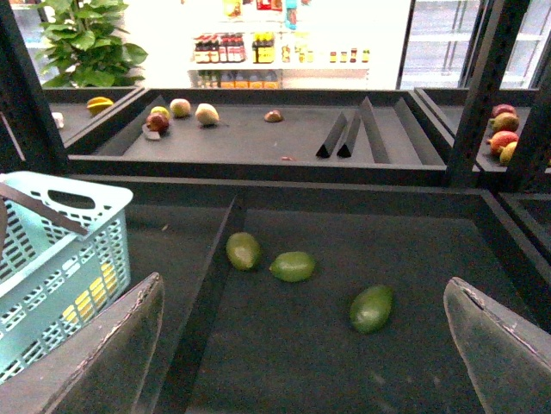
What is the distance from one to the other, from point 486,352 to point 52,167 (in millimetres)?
1112

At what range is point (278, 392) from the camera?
48.9 cm

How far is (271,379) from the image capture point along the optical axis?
504mm

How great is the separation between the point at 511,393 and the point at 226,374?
0.497 meters

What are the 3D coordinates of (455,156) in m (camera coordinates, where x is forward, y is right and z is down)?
(0.794, 0.418, -0.127)

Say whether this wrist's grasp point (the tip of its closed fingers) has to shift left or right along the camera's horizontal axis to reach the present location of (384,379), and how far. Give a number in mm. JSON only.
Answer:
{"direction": "right", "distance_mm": 151}

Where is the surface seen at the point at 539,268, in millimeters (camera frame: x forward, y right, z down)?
(599, 466, 102)

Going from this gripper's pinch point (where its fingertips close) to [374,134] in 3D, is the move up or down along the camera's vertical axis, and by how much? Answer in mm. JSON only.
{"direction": "up", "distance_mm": 291}

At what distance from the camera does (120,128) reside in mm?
1343

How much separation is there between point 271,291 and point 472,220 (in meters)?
0.528

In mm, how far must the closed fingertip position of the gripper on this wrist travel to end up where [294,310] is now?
525

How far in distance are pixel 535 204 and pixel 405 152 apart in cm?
42.5

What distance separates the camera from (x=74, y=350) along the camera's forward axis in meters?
0.068

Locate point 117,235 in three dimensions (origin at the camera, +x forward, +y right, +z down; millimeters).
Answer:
(557, -258, 39)

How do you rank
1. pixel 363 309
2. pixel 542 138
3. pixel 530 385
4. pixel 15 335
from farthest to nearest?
pixel 542 138 > pixel 363 309 > pixel 15 335 > pixel 530 385

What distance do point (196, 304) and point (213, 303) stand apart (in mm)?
48

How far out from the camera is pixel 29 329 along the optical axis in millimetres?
416

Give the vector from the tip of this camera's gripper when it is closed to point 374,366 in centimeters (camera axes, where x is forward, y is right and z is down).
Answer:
(41.4, 14.2, 21.2)

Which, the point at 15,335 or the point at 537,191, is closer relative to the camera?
the point at 15,335

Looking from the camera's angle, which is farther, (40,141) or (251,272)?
(40,141)

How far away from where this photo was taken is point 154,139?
49.85 inches

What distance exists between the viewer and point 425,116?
1.206 meters

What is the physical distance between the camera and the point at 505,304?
2.001ft

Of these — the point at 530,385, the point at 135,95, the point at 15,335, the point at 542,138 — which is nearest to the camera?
the point at 530,385

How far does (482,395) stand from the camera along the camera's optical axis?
0.085 metres

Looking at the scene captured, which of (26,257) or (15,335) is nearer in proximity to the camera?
(15,335)
